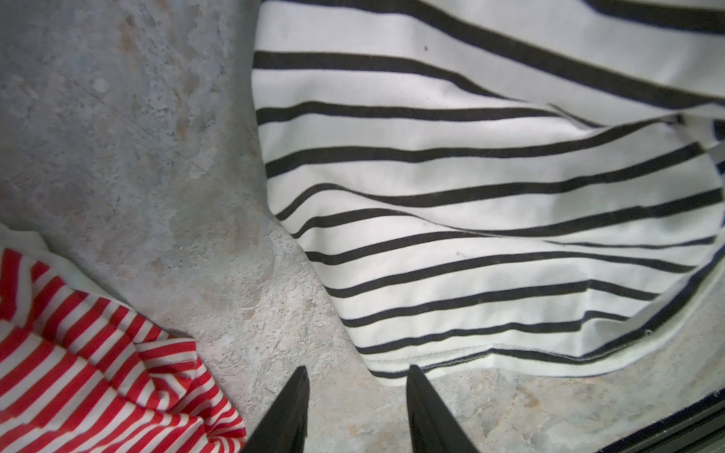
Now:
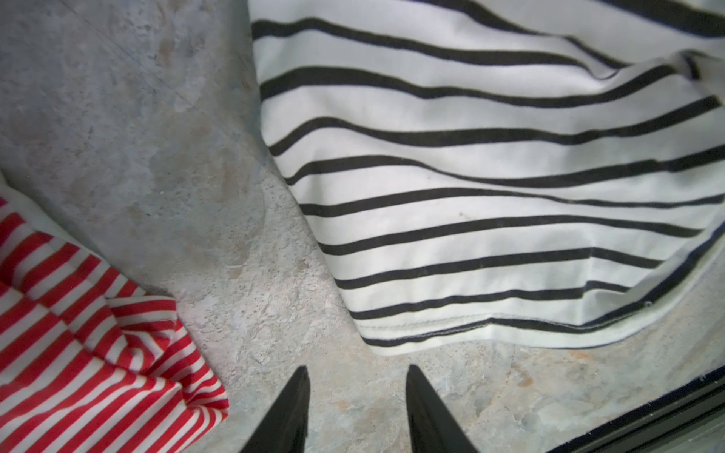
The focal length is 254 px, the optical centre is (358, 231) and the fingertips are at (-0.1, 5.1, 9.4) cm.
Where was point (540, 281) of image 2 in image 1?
[537, 315]
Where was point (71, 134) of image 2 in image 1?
[101, 203]
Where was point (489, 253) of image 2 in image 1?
[487, 288]
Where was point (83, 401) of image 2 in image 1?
[117, 439]
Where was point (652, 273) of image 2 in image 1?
[650, 304]
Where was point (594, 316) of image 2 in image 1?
[593, 346]
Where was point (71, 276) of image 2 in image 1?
[104, 328]
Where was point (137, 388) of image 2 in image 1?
[164, 426]
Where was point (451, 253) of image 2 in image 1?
[450, 290]
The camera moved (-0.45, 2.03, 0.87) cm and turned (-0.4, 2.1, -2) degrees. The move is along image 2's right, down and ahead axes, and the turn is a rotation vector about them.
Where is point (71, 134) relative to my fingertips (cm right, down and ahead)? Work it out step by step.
In image 1: (101, 203)
Lens distortion: small
Without the rotation = (101, 203) rotated by (0.4, -2.1, 2) degrees = (82, 191)
Parallax in y = 191 − 134 = 57 px
Pixels from centre = 191 − 231 = -40 px
Depth = (focal length × move down − pixels from centre × move ahead) ÷ parallax = (254 × 2.03 − (-40) × 0.87) ÷ 57 = (515.62 − (-34.8)) ÷ 57 = 550.42 ÷ 57 = 9.7 cm
Right of the camera ≈ -10.9 cm
Down from the camera ≈ -3.5 cm
From the fingertips = (right, down, depth) − fingertips = (-10.9, -3.5, 9.7) − (-0.1, 5.1, 9.4) = (-10.8, -8.6, 0.3) cm
Would closing now pinch that exact spot? no
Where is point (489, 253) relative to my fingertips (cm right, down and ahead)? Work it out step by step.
In image 1: (487, 288)
Lens distortion: small
Without the rotation = (487, 288) rotated by (0.4, -2.1, 2) degrees = (473, 289)
Parallax in y = 289 − 253 = 36 px
Pixels from centre = 289 − 231 = 58 px
Depth = (focal length × move down − pixels from centre × move ahead) ÷ parallax = (254 × 2.03 − 58 × 0.87) ÷ 36 = (515.62 − 50.46) ÷ 36 = 465.16 ÷ 36 = 12.9 cm
Right of the camera = (x − centre x) × depth ÷ focal length = (489 − 358) × 12.9 ÷ 254 = 6.7 cm
Down from the camera = (y − centre y) × depth ÷ focal length = (253 − 231) × 12.9 ÷ 254 = 1.1 cm
From the fingertips = (right, down, depth) − fingertips = (6.7, 1.1, 12.9) − (-0.1, 5.1, 9.4) = (6.8, -4.0, 3.5) cm
Would closing now pinch that exact spot? no
